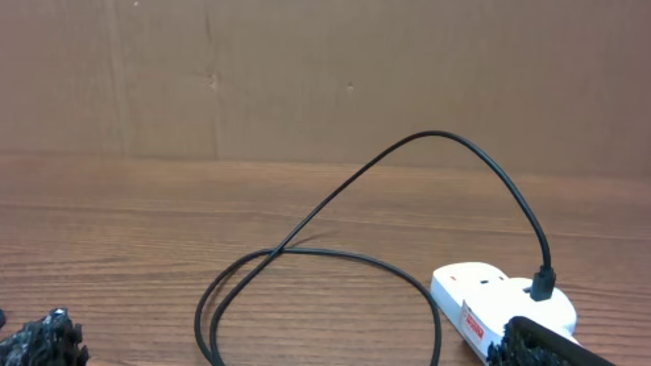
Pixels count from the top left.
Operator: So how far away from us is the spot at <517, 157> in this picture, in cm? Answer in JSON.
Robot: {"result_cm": 63.1}
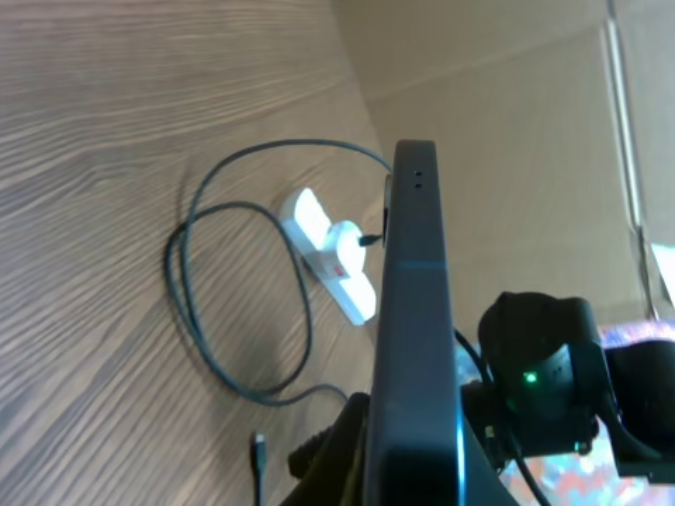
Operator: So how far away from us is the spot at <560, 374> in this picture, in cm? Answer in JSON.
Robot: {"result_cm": 25.5}
